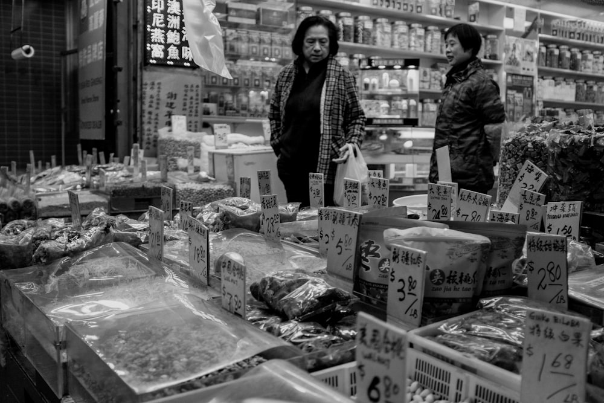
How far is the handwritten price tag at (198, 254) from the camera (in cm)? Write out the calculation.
Endpoints: (198, 220), (201, 282)
Physical size ≈ 14.3 cm
Size in the image = √((201 - 198)² + (282 - 220)²) = 62 px
Focal length ≈ 570 px
Depth = focal length · physical size / size in the image = 570 · 14.3 / 62 = 131.5 cm
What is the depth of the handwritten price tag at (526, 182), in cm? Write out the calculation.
Endpoints: (534, 164), (508, 212)
Physical size ≈ 15.8 cm
Size in the image = √((534 - 508)² + (212 - 164)²) = 55 px
Depth = focal length · physical size / size in the image = 570 · 15.8 / 55 = 163.7 cm
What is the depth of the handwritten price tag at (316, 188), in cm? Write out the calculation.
Endpoints: (316, 173), (316, 208)
Physical size ≈ 13.7 cm
Size in the image = 208 - 173 = 35 px
Depth = focal length · physical size / size in the image = 570 · 13.7 / 35 = 223.1 cm
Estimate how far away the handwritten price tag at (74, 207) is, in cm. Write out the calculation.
Endpoints: (72, 190), (78, 229)
Physical size ≈ 13.6 cm
Size in the image = √((78 - 72)² + (229 - 190)²) = 39 px
Depth = focal length · physical size / size in the image = 570 · 13.6 / 39 = 198.8 cm
